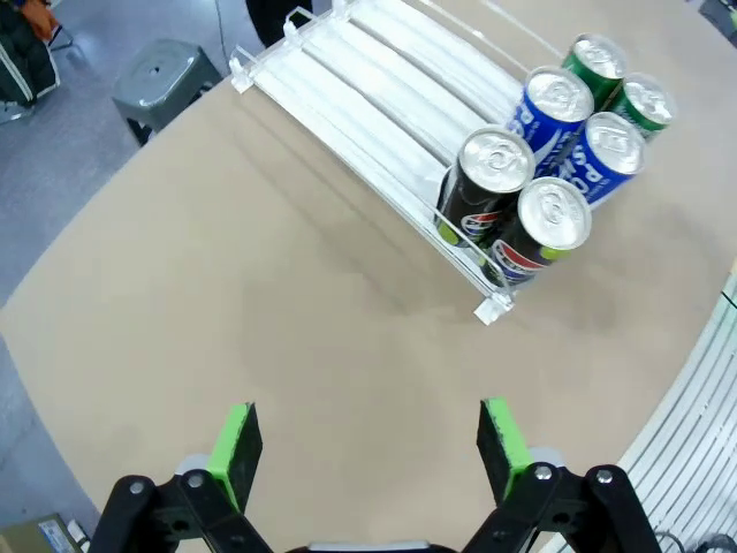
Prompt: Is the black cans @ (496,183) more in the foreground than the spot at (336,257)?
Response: yes

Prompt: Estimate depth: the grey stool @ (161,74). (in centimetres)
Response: Roughly 98.9 centimetres from the viewpoint.

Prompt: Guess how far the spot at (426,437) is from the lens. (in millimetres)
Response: Close to 339 millimetres.

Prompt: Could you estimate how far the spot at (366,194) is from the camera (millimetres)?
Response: Roughly 388 millimetres from the viewpoint.

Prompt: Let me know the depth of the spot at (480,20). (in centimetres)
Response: Maybe 44.1 centimetres.

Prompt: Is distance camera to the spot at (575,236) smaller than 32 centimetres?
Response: yes

